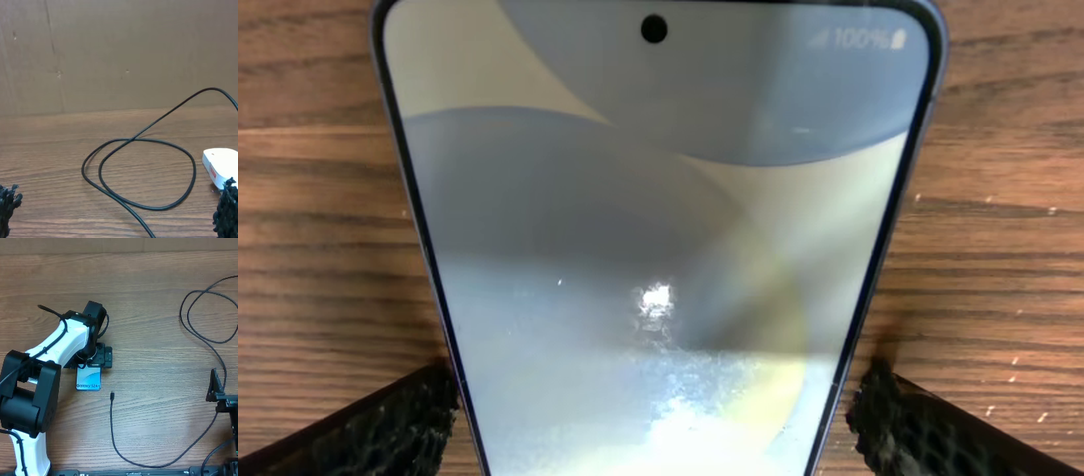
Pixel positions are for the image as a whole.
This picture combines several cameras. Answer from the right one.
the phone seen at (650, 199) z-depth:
2.7 inches
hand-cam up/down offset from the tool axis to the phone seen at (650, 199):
1.9 inches up
